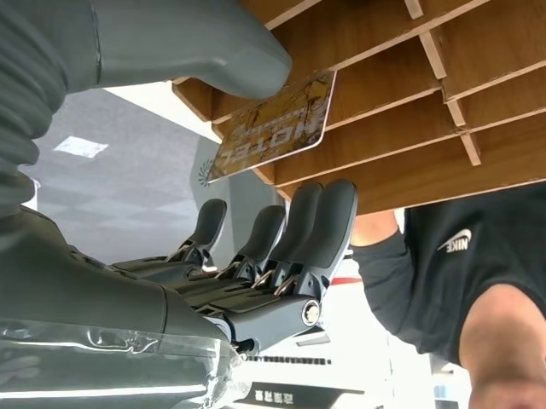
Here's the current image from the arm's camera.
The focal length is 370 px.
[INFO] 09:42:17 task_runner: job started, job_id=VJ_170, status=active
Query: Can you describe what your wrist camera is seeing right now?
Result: My dark grey robotic hand, with its fingers and thumb extended, is next to a wooden structure divided into compartments. A card with printed lettering is near the fingers, and a person in dark clothing is on the right. The view appears upside down, with a grey floor and some white equipment in the background.
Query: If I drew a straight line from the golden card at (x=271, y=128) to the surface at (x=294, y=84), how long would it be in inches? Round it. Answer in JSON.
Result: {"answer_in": 1}
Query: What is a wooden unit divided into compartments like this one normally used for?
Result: It is normally used for storing and sorting small items.
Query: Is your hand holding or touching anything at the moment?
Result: A printed card is between my thumb and fingers, but I can't tell for sure whether I'm gripping it.
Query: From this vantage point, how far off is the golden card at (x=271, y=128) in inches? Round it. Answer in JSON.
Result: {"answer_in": 6}
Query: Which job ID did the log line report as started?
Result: VJ_170
